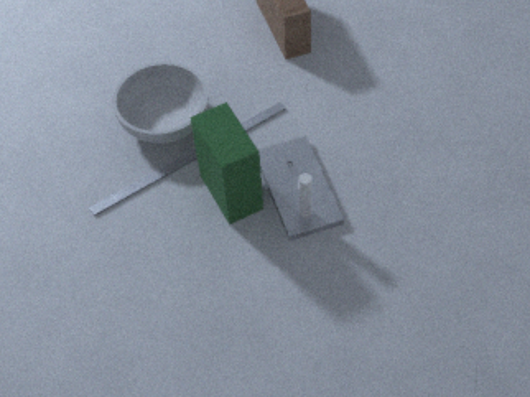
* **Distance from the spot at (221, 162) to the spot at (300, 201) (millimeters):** 101
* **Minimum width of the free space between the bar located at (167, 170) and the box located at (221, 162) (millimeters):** 22
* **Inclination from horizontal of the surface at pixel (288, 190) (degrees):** 0
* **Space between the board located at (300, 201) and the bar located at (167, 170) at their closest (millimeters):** 34
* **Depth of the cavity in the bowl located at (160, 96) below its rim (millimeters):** 37
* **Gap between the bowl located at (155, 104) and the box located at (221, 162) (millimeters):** 38
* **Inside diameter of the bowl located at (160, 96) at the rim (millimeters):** 96
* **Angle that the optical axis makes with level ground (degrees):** 56
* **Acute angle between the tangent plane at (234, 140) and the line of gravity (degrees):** 90
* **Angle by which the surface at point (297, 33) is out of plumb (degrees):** 0
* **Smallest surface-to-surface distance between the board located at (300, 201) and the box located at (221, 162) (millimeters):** 12
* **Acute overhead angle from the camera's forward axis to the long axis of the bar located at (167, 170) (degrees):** 59
